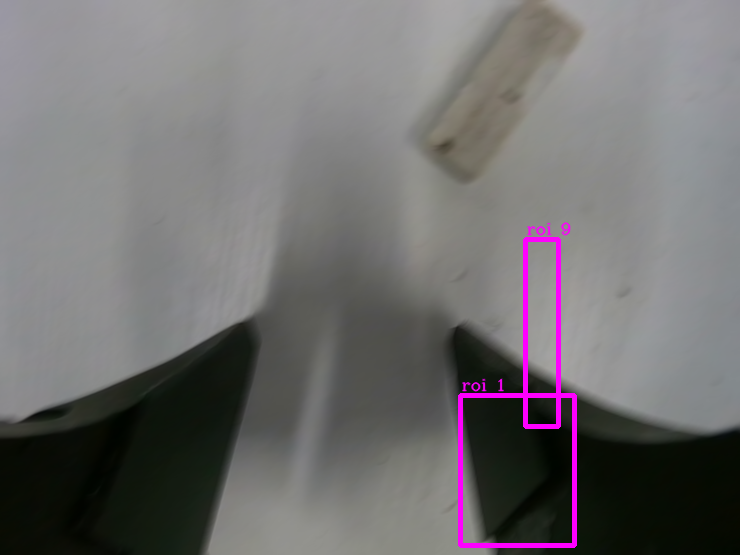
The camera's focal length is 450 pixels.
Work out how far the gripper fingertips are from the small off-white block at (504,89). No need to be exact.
0.09 metres

